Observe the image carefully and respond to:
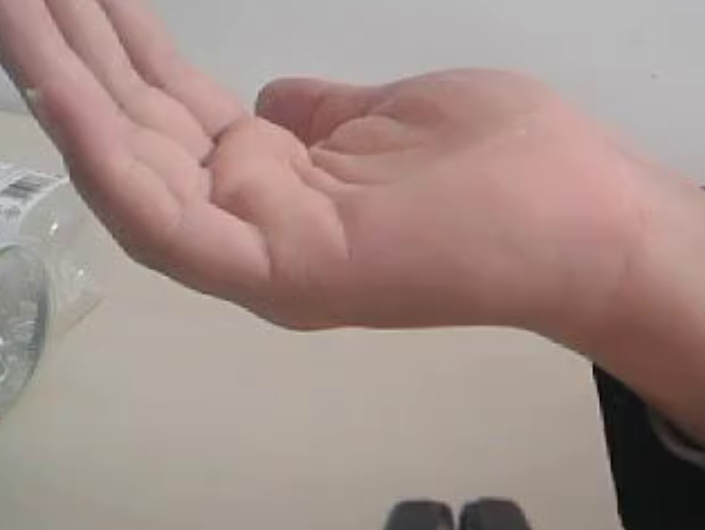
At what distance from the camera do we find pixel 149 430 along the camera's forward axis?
1.458 ft

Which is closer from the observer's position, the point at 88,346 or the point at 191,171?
the point at 191,171

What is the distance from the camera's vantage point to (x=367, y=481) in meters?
0.425

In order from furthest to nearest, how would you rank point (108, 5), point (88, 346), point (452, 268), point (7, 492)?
point (88, 346)
point (7, 492)
point (108, 5)
point (452, 268)

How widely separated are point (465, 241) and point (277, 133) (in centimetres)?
5.2

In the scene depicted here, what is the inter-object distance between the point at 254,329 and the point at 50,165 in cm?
19.6

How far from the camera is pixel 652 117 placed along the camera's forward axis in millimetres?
649

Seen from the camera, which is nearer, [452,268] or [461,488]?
[452,268]

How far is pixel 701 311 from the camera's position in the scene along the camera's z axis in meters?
0.221

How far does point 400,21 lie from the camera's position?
643 mm

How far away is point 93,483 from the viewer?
1.365ft

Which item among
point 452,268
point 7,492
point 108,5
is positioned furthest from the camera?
point 7,492

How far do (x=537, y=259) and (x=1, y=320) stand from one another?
281 mm

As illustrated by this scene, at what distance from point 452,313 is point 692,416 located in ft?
0.208

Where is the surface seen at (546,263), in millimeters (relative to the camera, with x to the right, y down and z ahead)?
(37, 0, 211)

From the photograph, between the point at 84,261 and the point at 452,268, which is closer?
the point at 452,268

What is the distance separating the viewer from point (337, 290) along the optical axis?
0.685ft

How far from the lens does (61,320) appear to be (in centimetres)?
50.4

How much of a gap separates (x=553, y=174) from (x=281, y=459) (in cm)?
24.7

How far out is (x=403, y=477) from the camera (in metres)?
0.428

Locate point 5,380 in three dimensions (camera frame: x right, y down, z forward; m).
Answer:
(-0.135, 0.046, 0.450)

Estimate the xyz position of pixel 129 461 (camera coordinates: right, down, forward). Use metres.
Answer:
(-0.084, 0.074, 0.428)
